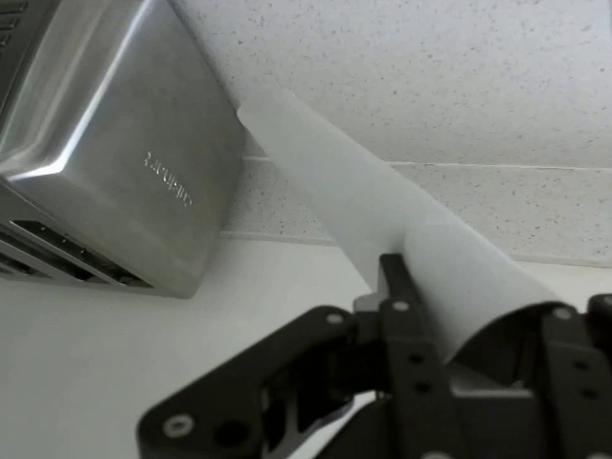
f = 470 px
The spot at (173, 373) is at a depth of 0.499 m.
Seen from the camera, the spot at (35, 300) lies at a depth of 0.573 m.
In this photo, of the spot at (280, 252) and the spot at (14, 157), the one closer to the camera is the spot at (14, 157).
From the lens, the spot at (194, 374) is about 0.493 m away.
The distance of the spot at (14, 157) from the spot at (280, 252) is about 0.303 m.
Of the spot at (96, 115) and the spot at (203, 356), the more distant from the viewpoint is the spot at (203, 356).
